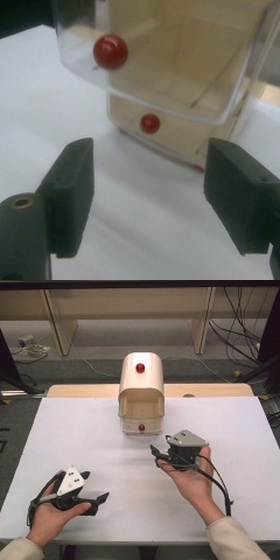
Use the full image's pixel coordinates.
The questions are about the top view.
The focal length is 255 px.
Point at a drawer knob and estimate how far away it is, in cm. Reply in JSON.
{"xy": [149, 123], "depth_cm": 20.8}
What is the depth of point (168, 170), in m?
0.251
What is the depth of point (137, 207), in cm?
22.0
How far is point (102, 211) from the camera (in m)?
0.215
